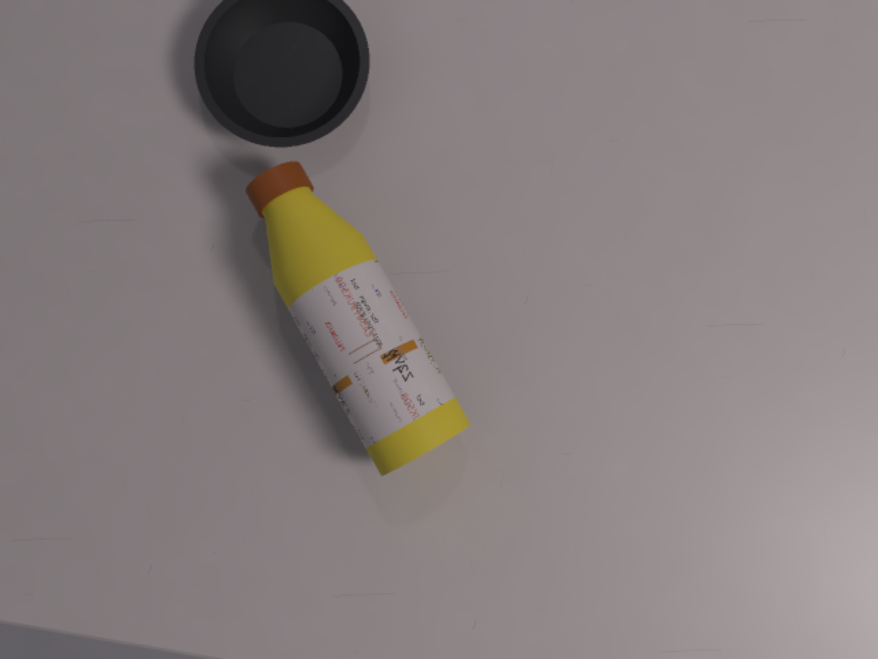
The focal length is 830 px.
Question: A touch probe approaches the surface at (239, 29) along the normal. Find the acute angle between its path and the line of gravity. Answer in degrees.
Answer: 54°.

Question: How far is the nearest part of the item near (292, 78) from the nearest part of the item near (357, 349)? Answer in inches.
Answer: 0.4 inches.

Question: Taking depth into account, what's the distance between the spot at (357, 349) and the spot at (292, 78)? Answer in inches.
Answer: 6.1 inches.

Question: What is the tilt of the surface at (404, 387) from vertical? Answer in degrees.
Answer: 76°.

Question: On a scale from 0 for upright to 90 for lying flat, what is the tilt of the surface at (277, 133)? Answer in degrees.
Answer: 36°.

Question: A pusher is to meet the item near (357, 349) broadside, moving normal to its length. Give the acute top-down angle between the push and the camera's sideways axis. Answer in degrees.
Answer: 31°.

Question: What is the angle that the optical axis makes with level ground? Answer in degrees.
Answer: 85°.

